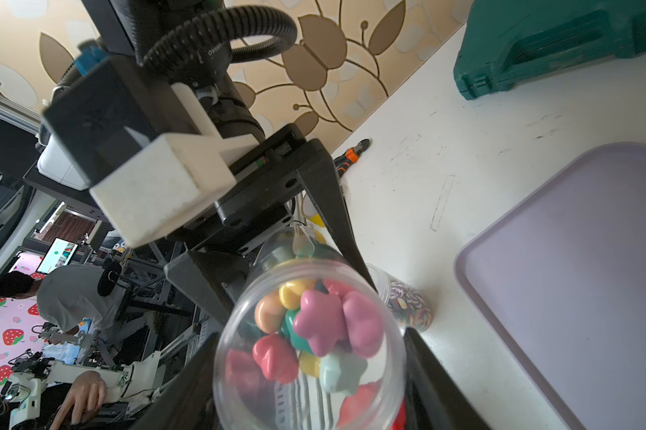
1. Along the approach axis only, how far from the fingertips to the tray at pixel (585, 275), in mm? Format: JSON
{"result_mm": 133}
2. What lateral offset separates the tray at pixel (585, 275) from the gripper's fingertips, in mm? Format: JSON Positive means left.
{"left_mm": -273}
